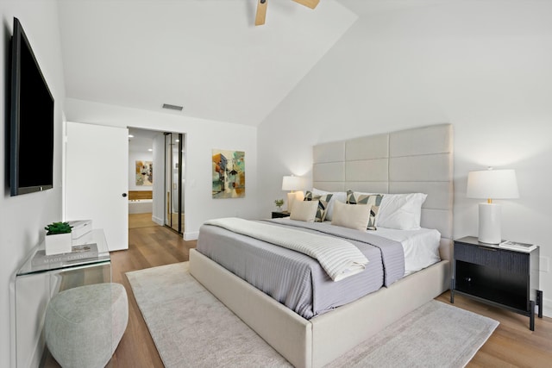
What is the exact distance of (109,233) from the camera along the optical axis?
4332 mm

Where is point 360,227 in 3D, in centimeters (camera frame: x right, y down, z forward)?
(91, 46, 285)

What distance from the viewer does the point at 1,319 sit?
3.39 feet

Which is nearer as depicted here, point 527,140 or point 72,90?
point 527,140

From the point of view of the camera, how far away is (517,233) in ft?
8.20

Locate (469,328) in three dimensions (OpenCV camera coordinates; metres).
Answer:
(1.54, 1.15, 2.12)

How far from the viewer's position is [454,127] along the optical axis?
289 cm

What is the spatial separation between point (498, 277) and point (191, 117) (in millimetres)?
5102

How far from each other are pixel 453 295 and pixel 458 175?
1.23 m

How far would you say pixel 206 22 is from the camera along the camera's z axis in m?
3.40

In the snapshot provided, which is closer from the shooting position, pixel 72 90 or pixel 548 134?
pixel 548 134

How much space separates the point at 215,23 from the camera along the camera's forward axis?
3.44 meters

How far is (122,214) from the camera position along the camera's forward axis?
444 cm

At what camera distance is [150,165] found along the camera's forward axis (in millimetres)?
9984

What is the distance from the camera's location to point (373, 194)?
3.28 m

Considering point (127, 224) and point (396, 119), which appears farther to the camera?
point (127, 224)

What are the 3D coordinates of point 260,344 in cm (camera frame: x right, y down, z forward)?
(-11, 114, 190)

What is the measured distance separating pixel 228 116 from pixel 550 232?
4925 mm

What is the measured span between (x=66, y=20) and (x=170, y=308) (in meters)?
3.29

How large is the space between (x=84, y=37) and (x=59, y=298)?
3.03 metres

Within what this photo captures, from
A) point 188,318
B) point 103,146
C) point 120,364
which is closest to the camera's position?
point 120,364

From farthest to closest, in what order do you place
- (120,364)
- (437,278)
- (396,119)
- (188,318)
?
(396,119) > (437,278) > (188,318) > (120,364)

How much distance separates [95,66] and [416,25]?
4.16 m
